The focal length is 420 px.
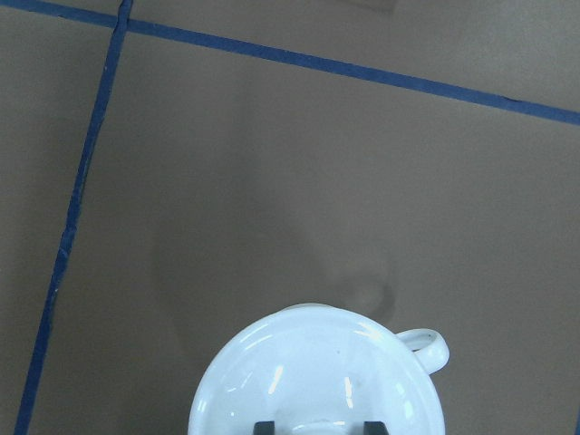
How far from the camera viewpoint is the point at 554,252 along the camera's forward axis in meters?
0.307

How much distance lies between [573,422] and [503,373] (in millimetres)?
61

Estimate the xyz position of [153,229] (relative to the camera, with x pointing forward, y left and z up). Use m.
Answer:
(0.311, 0.101, -0.007)

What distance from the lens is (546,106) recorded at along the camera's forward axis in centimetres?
31.2

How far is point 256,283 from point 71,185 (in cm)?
15.6

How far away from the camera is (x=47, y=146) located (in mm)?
317

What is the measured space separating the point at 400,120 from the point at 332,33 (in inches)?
3.30

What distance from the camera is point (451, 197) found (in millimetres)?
310

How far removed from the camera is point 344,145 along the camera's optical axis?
0.313 metres

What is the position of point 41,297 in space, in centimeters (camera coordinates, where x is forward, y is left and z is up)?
(31.0, 18.4, -5.7)

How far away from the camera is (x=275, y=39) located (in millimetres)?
318

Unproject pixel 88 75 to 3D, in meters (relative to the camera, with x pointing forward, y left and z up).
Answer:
(0.319, 0.153, 0.110)

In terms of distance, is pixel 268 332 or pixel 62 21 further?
pixel 62 21

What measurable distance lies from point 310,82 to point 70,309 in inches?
9.61

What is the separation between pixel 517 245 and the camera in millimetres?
308

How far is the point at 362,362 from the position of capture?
182 mm

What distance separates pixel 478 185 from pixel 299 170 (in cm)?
13.2

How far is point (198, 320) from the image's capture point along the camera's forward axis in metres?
0.307

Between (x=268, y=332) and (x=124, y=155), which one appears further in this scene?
(x=124, y=155)

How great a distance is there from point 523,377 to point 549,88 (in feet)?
0.700
